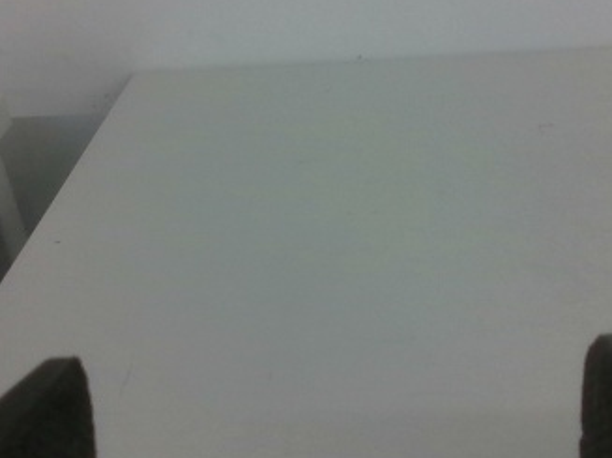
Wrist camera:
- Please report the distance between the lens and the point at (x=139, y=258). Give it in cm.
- 43 centimeters.
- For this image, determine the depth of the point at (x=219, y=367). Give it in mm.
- Looks like 358 millimeters.
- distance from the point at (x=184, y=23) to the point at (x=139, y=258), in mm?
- Looks like 255 millimeters.
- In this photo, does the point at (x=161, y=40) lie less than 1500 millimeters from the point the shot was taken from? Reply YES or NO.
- YES
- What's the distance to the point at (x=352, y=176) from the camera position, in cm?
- I'd estimate 49 centimeters.
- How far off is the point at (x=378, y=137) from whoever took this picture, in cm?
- Roughly 52 centimeters.
